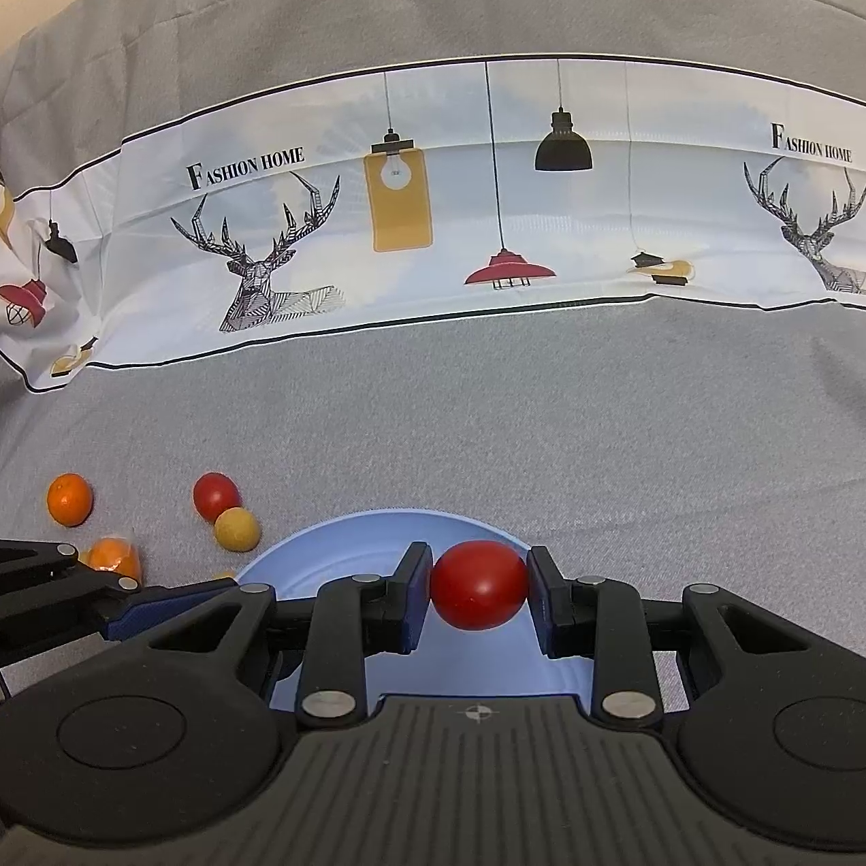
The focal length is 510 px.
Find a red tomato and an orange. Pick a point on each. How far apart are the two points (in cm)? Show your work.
Red tomato: pixel (478, 581), depth ≈ 13.4 cm
Orange: pixel (67, 495), depth ≈ 27.8 cm
Gap across the image ≈ 29.6 cm
Depth gap = 27.8 − 13.4 = 14.4 cm
Straight-line distance = √(gap across the image² + depth gap²) = √(29.6² + 14.4²) = 32.9 cm
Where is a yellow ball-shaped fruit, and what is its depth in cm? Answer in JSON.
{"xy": [237, 529], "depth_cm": 27.4}
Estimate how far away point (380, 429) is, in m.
0.341
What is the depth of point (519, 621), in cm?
24.0
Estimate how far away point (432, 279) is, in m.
0.460
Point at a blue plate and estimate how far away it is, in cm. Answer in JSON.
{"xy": [502, 661], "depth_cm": 22.8}
